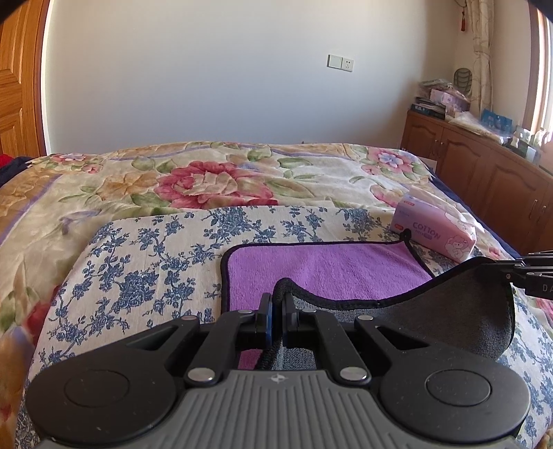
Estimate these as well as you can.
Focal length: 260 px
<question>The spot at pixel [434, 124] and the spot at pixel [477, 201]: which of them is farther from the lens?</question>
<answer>Looks like the spot at pixel [434, 124].</answer>
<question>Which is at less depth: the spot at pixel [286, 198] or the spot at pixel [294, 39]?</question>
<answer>The spot at pixel [286, 198] is closest.</answer>
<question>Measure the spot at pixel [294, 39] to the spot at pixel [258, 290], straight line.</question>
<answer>It comes to 153.2 centimeters.</answer>
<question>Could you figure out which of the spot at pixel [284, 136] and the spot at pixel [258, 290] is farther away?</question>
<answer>The spot at pixel [284, 136] is farther.</answer>
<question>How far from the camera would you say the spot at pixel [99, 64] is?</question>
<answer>Maybe 97.4 centimeters.</answer>
